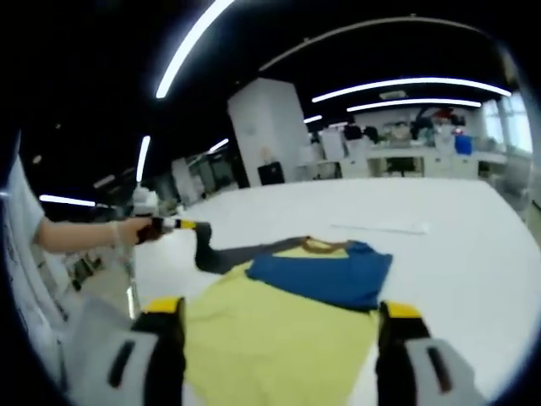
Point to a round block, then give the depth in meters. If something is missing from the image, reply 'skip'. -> skip
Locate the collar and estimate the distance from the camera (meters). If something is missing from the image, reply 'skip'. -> 317,246, 0.43 metres
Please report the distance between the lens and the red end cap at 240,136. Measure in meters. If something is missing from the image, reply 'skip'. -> skip
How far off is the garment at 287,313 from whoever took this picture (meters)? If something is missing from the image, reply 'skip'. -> Approximately 0.27 metres
